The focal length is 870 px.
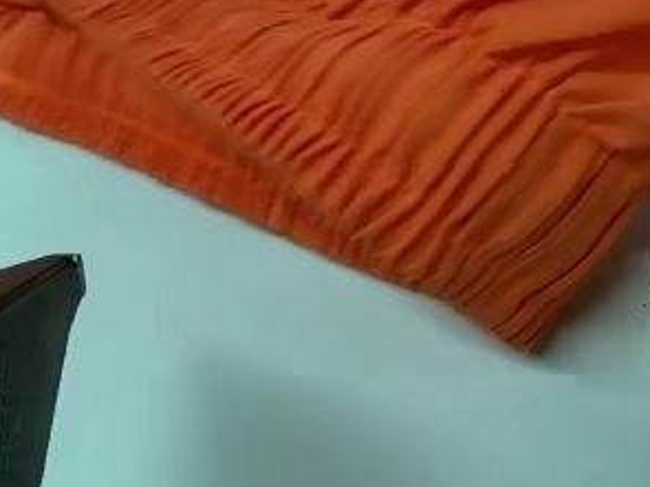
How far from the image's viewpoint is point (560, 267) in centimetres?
10.7

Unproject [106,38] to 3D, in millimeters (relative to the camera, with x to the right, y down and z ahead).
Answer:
(-35, -32, 135)

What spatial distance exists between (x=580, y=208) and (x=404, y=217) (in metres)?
0.021

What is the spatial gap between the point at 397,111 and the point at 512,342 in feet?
0.115

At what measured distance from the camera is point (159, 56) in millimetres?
129

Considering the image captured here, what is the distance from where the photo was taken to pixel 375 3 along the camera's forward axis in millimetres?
117

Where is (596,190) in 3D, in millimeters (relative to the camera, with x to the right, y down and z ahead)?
(31, -6, 102)

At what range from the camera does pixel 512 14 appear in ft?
0.352

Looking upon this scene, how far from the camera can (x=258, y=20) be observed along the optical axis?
0.122 m

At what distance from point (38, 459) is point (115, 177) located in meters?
0.080

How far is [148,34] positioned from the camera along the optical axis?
13.1 centimetres

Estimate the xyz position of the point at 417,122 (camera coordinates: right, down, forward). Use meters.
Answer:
(0.012, -0.015, 0.109)

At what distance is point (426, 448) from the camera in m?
0.113

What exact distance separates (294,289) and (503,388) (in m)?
0.036

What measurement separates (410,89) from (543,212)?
0.073 ft

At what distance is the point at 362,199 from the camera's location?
0.363 ft

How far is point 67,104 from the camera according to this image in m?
0.160

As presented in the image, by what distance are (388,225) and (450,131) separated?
14 millimetres
